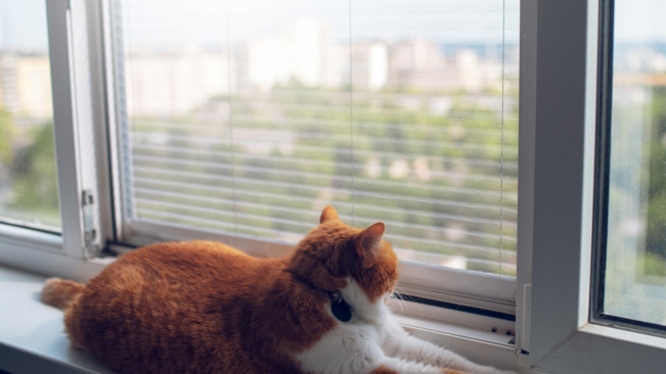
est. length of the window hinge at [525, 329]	8 centimeters
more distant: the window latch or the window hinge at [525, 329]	the window latch
